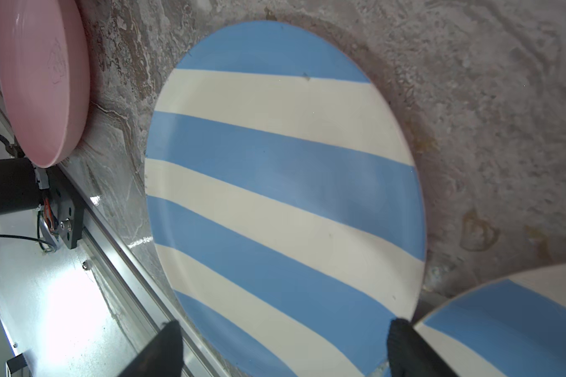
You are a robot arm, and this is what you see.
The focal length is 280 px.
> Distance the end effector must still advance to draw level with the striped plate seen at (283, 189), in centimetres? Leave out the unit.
8.2
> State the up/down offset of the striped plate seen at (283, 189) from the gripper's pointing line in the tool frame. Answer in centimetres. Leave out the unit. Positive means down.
-0.8
